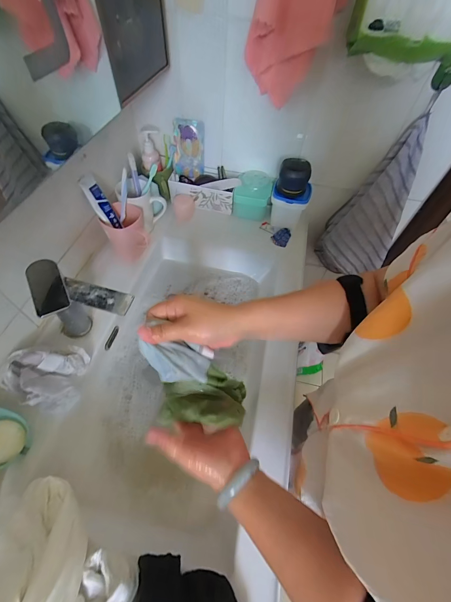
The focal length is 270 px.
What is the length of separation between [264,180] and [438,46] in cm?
39.5

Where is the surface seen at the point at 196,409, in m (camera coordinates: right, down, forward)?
(-0.039, 0.147, 0.369)

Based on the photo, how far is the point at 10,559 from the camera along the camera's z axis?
28.9 cm

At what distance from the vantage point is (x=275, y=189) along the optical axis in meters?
0.689

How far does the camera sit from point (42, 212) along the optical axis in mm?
561

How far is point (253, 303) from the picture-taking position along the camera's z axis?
0.340 meters

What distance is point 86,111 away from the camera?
2.384 feet

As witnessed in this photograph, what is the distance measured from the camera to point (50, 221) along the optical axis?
578mm

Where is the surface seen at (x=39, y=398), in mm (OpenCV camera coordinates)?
(-308, 161, 449)

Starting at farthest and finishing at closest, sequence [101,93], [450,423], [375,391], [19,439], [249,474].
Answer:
1. [101,93]
2. [19,439]
3. [249,474]
4. [375,391]
5. [450,423]

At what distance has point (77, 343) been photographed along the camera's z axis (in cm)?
53.1

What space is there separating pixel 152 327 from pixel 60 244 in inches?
17.34

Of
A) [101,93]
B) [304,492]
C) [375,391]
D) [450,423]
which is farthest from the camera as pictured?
[101,93]

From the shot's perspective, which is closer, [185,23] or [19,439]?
[19,439]

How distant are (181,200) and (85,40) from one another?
1.218 feet

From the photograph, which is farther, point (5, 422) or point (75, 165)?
point (75, 165)

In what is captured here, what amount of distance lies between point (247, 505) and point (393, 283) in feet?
0.964

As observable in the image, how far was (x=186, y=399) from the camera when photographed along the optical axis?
0.383m

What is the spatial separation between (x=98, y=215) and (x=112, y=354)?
0.991ft

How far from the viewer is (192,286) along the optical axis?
0.696 m

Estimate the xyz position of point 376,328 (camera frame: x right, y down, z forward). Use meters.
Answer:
(0.152, 0.028, 0.273)

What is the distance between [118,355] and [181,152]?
1.790 ft

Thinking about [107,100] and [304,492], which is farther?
[107,100]
